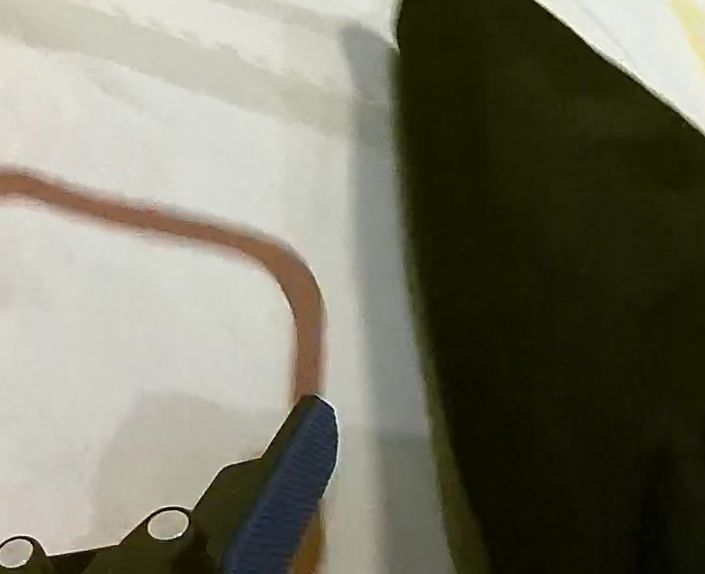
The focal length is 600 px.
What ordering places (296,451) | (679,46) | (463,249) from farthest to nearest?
(679,46), (463,249), (296,451)

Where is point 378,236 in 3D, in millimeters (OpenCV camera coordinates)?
(8, -15, 176)

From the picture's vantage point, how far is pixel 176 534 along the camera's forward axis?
79 mm

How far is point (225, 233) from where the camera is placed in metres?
0.15

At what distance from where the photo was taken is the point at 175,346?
13.5 centimetres

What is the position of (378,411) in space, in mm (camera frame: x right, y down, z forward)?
(6, 32, 151)

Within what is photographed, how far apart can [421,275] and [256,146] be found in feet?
0.20

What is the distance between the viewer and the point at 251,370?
0.14 m

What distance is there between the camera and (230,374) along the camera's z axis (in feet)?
0.45

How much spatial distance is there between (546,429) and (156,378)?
0.298 ft

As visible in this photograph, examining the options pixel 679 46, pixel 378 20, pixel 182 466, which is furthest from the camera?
pixel 679 46

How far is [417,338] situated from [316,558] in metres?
0.07

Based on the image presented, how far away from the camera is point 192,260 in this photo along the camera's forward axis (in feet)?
0.48

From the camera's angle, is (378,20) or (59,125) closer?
(59,125)

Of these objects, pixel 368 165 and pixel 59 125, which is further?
pixel 368 165

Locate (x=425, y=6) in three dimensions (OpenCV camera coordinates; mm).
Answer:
(21, -94, 184)

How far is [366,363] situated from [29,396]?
86 millimetres

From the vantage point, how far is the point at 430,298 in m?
0.16

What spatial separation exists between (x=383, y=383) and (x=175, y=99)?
9.9cm

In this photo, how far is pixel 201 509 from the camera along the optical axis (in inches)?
3.43

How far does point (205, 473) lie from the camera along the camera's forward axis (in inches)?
4.94

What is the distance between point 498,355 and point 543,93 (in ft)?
0.29

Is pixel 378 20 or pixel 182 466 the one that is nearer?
pixel 182 466
